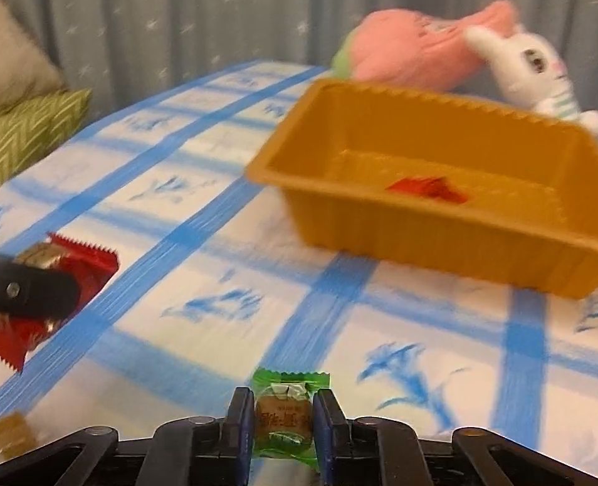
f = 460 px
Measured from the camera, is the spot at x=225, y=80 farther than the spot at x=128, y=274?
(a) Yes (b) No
a

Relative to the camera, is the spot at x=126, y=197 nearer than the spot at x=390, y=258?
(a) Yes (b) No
b

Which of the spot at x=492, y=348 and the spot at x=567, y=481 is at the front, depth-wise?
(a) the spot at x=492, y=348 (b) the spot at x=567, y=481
b

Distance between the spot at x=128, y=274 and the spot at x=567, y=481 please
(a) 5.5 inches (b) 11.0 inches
b

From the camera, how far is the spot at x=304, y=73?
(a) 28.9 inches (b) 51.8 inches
a

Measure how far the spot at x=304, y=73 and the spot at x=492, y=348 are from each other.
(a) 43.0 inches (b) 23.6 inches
b

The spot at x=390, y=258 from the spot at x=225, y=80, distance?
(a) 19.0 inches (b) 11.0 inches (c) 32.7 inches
a

